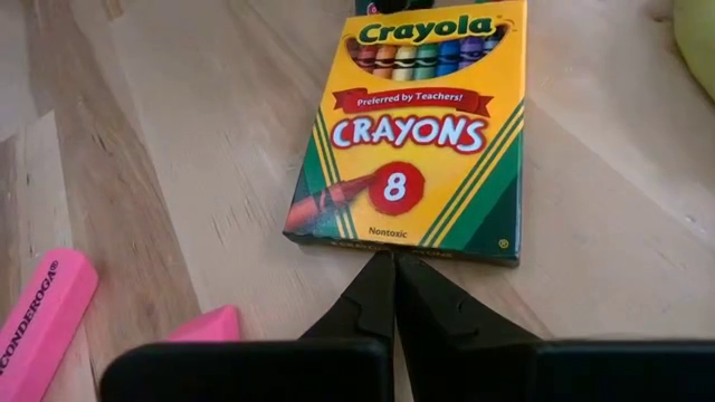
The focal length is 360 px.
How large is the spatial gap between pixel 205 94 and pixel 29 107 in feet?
0.39

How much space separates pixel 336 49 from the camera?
0.16 metres

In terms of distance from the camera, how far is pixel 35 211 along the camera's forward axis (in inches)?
6.61

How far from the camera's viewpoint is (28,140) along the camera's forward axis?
192mm

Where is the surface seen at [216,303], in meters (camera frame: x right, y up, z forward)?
(-0.051, -0.035, 0.126)

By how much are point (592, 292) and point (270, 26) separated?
0.18m

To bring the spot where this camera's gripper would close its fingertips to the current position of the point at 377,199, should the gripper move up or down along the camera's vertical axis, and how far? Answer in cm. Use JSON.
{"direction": "up", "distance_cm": 2.0}

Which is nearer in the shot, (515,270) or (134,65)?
(515,270)

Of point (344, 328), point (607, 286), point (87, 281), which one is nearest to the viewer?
point (344, 328)

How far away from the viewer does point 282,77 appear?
6.49 inches

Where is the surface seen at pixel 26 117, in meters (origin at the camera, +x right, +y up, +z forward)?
(-0.190, 0.048, 0.202)

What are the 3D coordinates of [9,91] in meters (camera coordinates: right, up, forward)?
(-0.214, 0.067, 0.217)

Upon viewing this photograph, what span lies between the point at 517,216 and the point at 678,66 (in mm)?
80

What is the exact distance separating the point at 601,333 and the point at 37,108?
28.3cm

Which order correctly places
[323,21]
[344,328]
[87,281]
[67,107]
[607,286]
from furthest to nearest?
[67,107], [323,21], [87,281], [607,286], [344,328]

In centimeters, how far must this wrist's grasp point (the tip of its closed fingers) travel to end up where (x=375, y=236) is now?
1.1

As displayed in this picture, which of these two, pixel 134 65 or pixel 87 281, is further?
pixel 134 65

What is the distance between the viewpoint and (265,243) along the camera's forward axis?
0.430 feet

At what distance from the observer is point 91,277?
137mm

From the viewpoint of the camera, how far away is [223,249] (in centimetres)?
13.4

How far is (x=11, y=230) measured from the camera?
0.17 m

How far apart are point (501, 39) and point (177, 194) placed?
5.50 inches

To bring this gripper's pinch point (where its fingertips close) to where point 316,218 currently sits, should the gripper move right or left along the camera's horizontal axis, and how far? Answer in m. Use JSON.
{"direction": "left", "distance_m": 0.026}

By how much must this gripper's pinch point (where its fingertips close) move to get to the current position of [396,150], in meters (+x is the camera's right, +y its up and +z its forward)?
(0.000, 0.036, 0.012)

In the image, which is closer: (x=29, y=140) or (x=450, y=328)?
(x=450, y=328)

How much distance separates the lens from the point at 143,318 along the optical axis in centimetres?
13.0

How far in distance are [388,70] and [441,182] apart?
5.2 cm
